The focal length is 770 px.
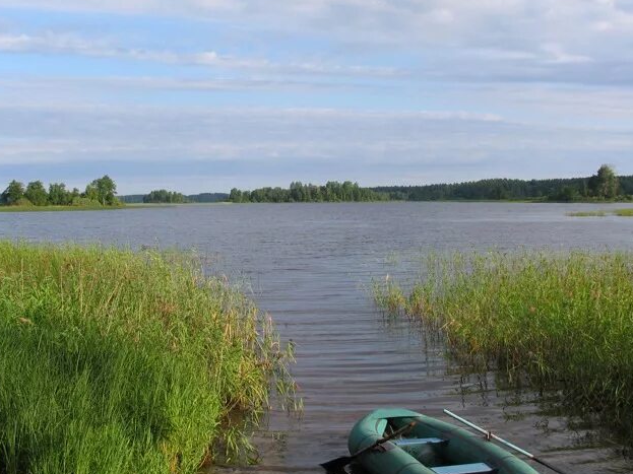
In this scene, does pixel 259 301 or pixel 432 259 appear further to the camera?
pixel 432 259

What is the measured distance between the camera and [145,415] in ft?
20.5

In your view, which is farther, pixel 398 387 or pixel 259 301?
pixel 259 301

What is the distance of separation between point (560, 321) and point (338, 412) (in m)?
3.23

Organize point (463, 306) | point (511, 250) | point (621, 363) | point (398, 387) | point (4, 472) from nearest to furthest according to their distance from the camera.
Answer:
point (4, 472)
point (621, 363)
point (398, 387)
point (463, 306)
point (511, 250)

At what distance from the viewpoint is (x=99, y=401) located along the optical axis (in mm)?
5822

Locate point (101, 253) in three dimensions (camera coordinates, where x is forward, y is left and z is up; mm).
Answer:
(16119, 4536, -344)

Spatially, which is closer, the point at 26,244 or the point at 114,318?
the point at 114,318

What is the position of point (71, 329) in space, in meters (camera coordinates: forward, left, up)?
(7.62, 2.44, -0.92)

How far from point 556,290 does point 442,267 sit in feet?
24.9

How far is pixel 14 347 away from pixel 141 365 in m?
1.08

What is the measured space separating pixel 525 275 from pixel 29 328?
361 inches

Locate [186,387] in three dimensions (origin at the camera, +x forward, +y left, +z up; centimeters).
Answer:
(672, 113, -131)

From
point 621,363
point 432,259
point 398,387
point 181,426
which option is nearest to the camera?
point 181,426

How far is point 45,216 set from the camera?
69.3 metres

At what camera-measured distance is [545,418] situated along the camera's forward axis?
8.96 meters

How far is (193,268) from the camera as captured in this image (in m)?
15.8

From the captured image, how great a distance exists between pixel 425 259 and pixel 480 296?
1107cm

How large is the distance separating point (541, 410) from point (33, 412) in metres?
6.28

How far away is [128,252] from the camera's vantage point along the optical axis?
15807 millimetres

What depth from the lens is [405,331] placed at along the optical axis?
1456 centimetres

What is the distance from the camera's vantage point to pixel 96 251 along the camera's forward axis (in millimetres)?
16332

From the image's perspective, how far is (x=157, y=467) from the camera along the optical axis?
225 inches
